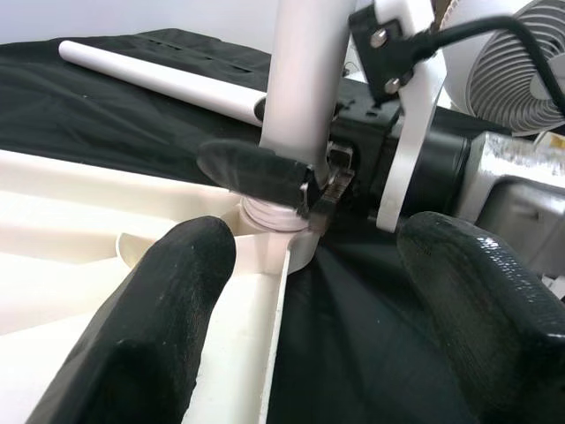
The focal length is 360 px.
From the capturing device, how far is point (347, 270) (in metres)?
0.223

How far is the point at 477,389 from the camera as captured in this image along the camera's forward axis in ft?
0.214

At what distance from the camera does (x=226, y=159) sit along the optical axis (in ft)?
0.502

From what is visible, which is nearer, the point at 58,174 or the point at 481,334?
the point at 481,334

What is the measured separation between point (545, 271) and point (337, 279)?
105 mm

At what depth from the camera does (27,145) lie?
28.0cm

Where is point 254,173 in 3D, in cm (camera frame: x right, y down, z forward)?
(-1.3, -1.5, 14.8)

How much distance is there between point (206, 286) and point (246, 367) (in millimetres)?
90

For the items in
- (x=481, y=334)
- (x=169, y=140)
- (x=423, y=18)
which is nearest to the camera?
(x=481, y=334)

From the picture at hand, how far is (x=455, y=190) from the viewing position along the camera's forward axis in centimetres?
15.0

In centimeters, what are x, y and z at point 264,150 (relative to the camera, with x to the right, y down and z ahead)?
(-0.9, -2.5, 14.9)

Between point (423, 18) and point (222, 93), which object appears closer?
point (423, 18)

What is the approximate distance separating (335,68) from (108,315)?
13.2 centimetres

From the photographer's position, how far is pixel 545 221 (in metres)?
0.131

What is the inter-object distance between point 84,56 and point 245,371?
0.399 metres

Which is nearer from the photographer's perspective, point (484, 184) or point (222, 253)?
point (222, 253)

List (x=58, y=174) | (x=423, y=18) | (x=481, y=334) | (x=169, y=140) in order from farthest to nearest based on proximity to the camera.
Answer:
(x=169, y=140), (x=58, y=174), (x=423, y=18), (x=481, y=334)

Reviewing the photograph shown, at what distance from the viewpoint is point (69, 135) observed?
0.988 ft

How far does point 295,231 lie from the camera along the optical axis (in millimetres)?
188

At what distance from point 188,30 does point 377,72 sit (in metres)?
0.697

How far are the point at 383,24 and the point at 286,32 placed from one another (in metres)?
0.041

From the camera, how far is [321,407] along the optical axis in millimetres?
153

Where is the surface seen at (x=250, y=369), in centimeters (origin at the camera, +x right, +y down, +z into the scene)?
(-1.5, 6.7, 15.1)
